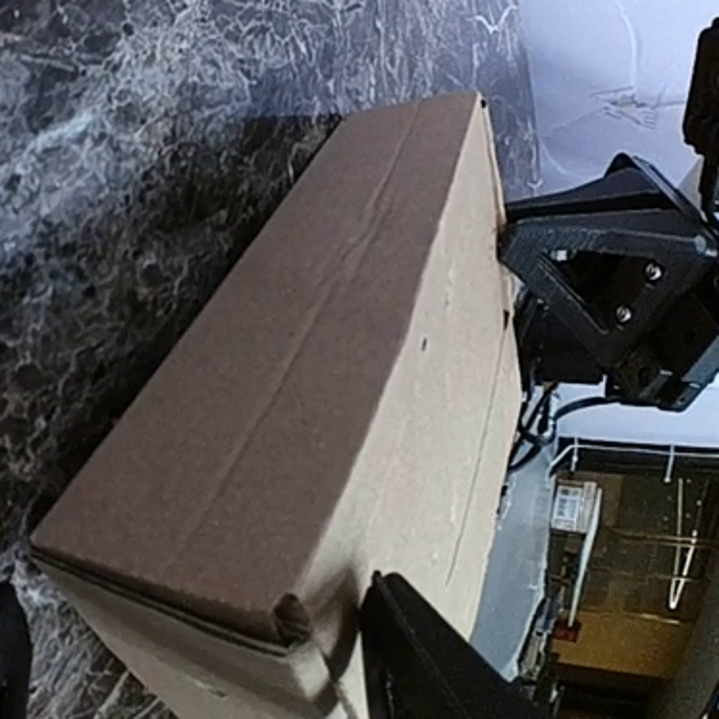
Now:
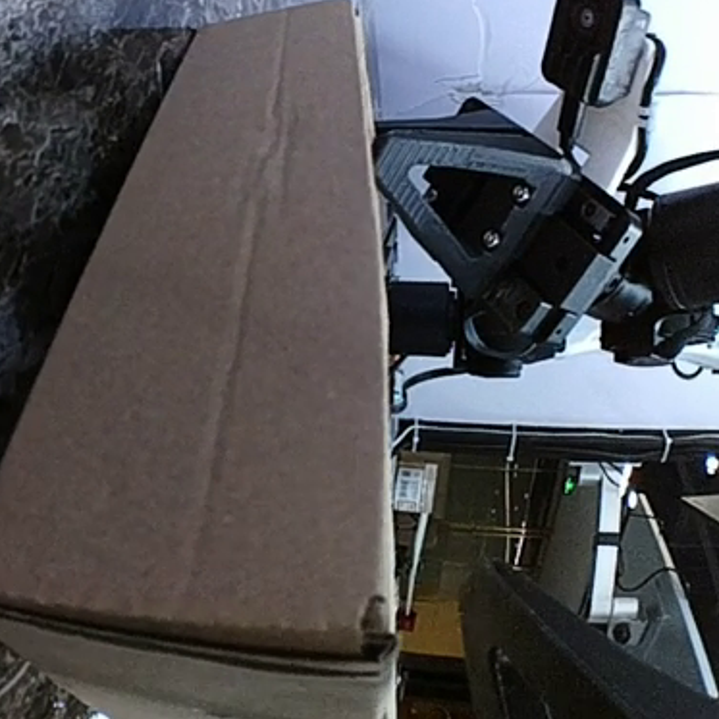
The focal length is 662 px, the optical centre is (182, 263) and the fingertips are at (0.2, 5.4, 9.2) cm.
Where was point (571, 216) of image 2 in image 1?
[702, 291]
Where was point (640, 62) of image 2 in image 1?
out of view
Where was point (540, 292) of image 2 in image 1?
[665, 361]
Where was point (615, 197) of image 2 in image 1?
out of view
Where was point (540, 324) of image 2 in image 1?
[661, 389]
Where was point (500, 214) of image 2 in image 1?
[632, 291]
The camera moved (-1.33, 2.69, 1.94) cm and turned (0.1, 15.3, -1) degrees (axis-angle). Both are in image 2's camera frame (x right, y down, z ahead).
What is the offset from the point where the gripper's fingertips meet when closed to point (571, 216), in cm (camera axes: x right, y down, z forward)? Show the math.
Match in image 1: (702, 291)
Lens distortion: too large to triangulate
Depth ~ 22.7 cm
Right of the camera ~ 15.2 cm
Down from the camera ~ -1.8 cm
Offset = (right, down, depth) - fingertips = (15.2, -1.8, 22.7) - (0.2, 5.4, 9.2) = (15.0, -7.2, 13.5) cm
Between the fingers? no
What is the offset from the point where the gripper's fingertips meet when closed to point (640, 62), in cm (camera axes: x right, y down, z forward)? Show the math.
Match in image 1: out of view, so can't triangulate
Depth ~ 20.5 cm
Right of the camera ~ 17.7 cm
Down from the camera ~ -7.7 cm
Offset = (right, down, depth) - fingertips = (17.7, -7.7, 20.5) - (0.2, 5.4, 9.2) = (17.5, -13.1, 11.3) cm
Between the fingers? no
